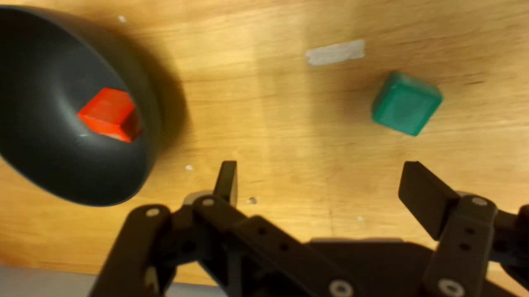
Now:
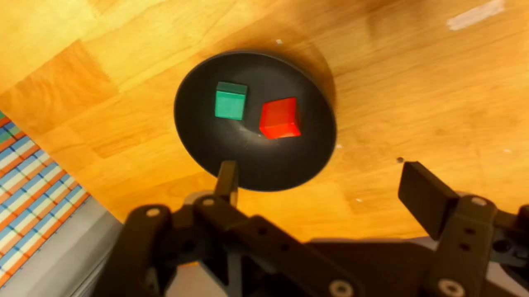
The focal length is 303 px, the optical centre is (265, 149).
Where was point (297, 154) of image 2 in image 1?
[131, 164]
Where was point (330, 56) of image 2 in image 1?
[180, 55]
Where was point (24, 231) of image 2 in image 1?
out of view
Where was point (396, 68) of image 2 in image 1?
[251, 92]
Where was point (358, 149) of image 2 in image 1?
[209, 176]
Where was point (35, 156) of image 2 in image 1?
out of view
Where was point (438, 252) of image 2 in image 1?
on the gripper
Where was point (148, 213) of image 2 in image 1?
on the gripper
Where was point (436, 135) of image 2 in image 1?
[290, 181]
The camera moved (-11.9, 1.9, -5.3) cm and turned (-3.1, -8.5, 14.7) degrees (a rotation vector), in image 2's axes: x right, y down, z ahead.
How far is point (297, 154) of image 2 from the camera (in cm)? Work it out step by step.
Match in image 1: (131, 164)
Lens distortion: small
Without the rotation = (131, 164) rotated by (3.1, 8.5, -14.7) degrees = (187, 174)
Shift in x = 187 − 297 = -110 px
Pixels from centre = 187 − 265 = -78 px
Depth = (focal length × move right − pixels from centre × move ahead) ÷ shift = (303 × (-11.9) − (-78) × (-5.3)) ÷ (-110) = (-3605.7 − 413.4) ÷ (-110) = -4019.1 ÷ (-110) = 36.5 cm
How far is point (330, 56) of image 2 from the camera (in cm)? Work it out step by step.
Match in image 1: (180, 55)
Lens distortion: small
Without the rotation = (180, 55) rotated by (3.1, 8.5, -14.7) degrees = (203, 59)
Shift in x = 203 − 330 = -127 px
Pixels from centre = 203 − 265 = -62 px
Depth = (focal length × move right − pixels from centre × move ahead) ÷ shift = (303 × (-11.9) − (-62) × (-5.3)) ÷ (-127) = (-3605.7 − 328.6) ÷ (-127) = -3934.3 ÷ (-127) = 31.0 cm
